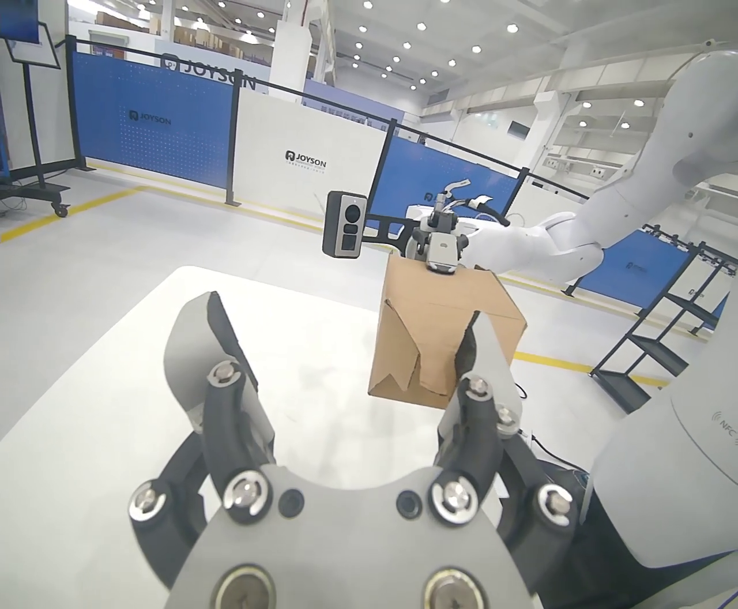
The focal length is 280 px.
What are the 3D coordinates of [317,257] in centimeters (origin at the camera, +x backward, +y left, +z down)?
(-234.2, 29.9, -44.0)

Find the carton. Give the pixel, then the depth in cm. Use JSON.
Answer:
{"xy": [444, 323], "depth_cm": 15.4}

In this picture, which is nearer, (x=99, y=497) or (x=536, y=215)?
(x=99, y=497)

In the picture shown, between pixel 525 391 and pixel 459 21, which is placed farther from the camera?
pixel 459 21

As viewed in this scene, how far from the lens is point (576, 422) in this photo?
1.48 metres

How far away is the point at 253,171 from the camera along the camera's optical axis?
267.7cm

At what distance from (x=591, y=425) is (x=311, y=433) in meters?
1.88

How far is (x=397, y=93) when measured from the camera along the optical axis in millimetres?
5327

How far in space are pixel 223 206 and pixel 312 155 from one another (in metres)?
1.01

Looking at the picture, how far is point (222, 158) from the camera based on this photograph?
2606mm

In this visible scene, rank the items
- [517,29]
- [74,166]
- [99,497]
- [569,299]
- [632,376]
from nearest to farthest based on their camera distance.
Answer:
[99,497] → [632,376] → [74,166] → [569,299] → [517,29]

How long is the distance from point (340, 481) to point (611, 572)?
662 millimetres

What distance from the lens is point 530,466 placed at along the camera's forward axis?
0.236 ft

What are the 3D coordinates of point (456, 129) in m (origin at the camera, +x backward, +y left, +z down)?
(-4.896, -1.888, -3.278)

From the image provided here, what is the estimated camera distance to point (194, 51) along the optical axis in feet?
10.34

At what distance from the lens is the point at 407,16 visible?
411.6 cm

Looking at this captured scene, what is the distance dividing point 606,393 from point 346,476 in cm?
231.7

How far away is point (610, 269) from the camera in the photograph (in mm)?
3335
